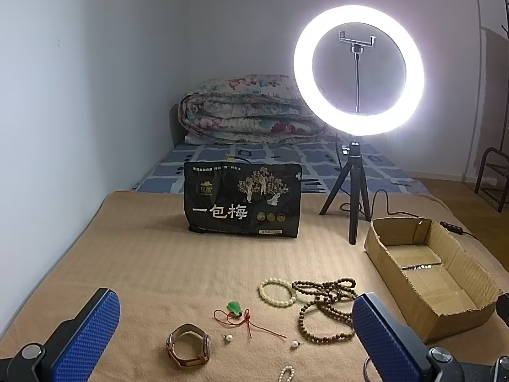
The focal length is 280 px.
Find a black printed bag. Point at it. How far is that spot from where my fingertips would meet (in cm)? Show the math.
Where the fingertips would meet: pixel (232, 286), depth ≈ 13.1 cm
Black printed bag: pixel (230, 197), depth ≈ 55.5 cm
Forward = object depth − fingertip depth = 55.5 − 13.1 = 42.4 cm
Right of the fingertips ≈ -0.4 cm
Down from the fingertips ≈ -6.5 cm
Straight-line distance = √(forward² + right² + down²) = √(42.4² + (-0.4)² + (-6.5)²) = 42.9 cm
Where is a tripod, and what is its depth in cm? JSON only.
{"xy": [352, 168], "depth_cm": 53.2}
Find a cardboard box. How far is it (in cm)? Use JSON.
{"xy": [443, 294], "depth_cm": 36.2}
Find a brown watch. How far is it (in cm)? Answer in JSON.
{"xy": [202, 358], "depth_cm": 30.2}
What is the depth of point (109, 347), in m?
0.322
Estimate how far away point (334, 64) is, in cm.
45.3
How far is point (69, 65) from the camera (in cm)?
48.2
